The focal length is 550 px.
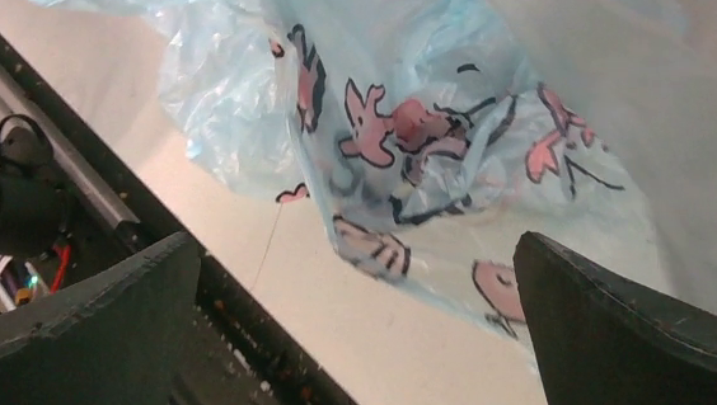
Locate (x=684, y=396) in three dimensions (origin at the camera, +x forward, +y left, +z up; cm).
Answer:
(7.5, -4.5, -2.7)

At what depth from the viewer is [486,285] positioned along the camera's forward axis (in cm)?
27.5

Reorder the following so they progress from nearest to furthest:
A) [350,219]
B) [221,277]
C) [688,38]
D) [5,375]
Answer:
[5,375], [350,219], [688,38], [221,277]

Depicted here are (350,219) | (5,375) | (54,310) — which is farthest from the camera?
(350,219)

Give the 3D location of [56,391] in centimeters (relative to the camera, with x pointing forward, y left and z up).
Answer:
(8.2, 4.5, -2.8)

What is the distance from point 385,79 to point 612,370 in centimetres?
20.2

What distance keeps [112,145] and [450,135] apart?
29.4cm

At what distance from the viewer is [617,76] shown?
30.1 cm

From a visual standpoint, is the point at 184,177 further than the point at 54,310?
Yes

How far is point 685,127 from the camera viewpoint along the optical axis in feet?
0.94

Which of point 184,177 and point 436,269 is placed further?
point 184,177

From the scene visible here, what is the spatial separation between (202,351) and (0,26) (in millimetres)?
404

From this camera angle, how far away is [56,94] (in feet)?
1.59

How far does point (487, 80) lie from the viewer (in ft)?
0.93

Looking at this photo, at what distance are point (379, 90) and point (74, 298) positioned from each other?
0.20 meters

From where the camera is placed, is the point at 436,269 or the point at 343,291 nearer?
the point at 436,269

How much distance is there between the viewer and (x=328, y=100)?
0.25m

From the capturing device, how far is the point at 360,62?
261 millimetres

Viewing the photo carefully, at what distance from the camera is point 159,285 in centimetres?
12.3

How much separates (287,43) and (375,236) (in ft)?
0.33

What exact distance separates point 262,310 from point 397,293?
0.319 feet

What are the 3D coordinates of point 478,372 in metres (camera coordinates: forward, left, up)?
(0.307, -0.067, -0.094)

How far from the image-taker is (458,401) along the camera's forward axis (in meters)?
0.31
